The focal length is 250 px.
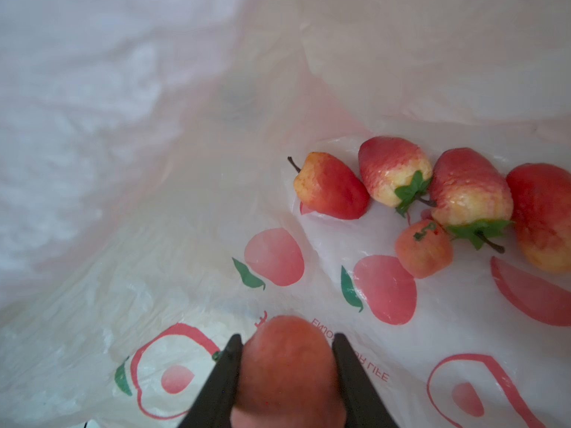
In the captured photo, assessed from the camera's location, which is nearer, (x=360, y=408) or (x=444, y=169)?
(x=360, y=408)

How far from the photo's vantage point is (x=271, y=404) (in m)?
0.071

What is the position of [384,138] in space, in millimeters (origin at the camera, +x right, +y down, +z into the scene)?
(93, -66, 232)

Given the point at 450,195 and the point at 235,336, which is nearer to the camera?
the point at 235,336

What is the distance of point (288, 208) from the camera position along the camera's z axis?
0.275 meters

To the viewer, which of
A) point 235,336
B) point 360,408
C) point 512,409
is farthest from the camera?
point 512,409

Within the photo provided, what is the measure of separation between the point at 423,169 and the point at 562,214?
0.086m

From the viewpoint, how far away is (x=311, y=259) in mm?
250

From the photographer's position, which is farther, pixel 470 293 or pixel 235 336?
pixel 470 293

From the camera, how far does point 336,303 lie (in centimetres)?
23.0

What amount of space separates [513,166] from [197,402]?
0.271 metres

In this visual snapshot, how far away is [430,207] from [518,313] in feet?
0.306

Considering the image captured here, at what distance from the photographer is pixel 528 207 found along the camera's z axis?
0.178 m

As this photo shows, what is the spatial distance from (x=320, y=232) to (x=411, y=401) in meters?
0.144

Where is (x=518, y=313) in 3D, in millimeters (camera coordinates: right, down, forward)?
(171, 68, 183)

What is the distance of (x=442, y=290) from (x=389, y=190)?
0.087 meters

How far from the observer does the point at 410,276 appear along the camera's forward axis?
0.215 m

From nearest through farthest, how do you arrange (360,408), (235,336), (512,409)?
(360,408)
(235,336)
(512,409)

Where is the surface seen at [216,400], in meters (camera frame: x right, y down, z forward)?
(-0.017, 0.044, 0.065)

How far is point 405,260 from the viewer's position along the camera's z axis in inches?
8.43

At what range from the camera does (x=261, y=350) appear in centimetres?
8.0

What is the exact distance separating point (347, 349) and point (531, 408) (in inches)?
7.15

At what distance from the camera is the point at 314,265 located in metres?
0.247
